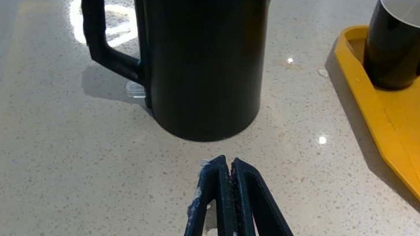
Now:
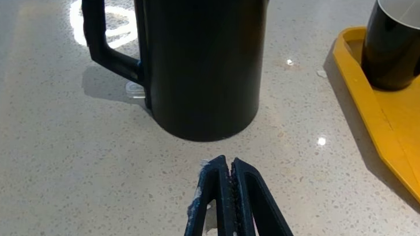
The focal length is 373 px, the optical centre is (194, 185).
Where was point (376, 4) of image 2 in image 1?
[378, 3]
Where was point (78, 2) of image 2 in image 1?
[78, 1]
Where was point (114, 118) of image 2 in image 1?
[114, 118]
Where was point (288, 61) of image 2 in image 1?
[290, 60]
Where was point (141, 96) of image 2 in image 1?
[141, 96]
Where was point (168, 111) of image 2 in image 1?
[168, 111]
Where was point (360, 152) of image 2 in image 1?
[362, 152]
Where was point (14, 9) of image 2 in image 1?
[14, 8]
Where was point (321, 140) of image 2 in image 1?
[322, 140]
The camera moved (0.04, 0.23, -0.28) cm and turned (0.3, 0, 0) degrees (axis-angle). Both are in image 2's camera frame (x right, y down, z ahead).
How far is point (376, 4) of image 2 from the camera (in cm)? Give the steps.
In image 1: (378, 3)
Lens distortion: small
With the camera's turn undone = (378, 3) rotated by (-0.3, 0, 0) degrees = (378, 5)
Disparity in x = 378 - 376 = 2 px, too small to triangulate
Estimated depth ≈ 40.9 cm
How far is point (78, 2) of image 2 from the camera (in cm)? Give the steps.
In image 1: (78, 1)
Lens distortion: small
With the camera's turn undone = (78, 1) rotated by (-0.3, 0, 0) degrees = (78, 3)
Disparity in y = 3 - 2 = 1 px, too small to triangulate
Estimated depth ≈ 57.7 cm
